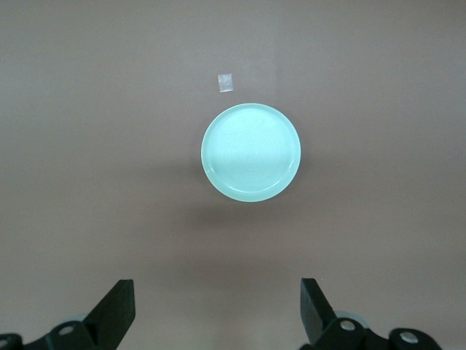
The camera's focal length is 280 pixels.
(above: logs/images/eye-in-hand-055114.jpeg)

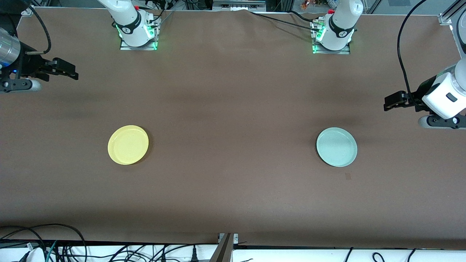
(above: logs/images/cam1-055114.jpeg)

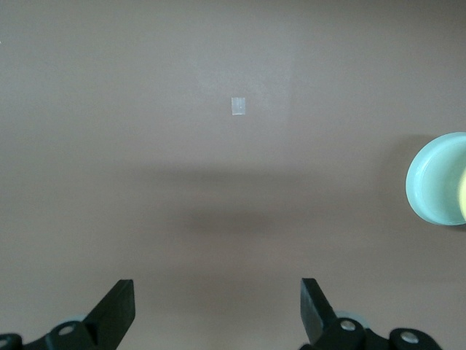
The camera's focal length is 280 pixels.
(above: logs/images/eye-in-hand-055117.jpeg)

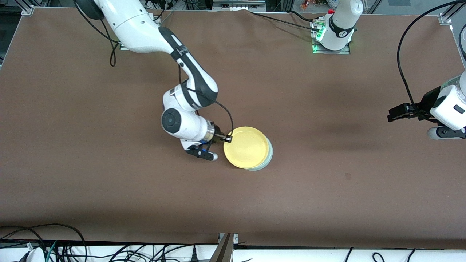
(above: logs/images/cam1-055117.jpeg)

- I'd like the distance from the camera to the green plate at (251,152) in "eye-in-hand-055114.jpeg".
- It's 53.6 cm away.
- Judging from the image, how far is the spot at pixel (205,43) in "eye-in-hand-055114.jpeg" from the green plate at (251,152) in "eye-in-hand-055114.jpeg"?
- Estimated: 20.8 cm.
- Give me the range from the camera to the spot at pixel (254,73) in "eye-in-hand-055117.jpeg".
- Depth: 49.4 cm.
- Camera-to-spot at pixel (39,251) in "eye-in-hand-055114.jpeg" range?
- The camera is 58.7 cm from the spot at pixel (39,251) in "eye-in-hand-055114.jpeg".
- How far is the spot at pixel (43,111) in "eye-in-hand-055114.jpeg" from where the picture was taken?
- 52.1 cm.
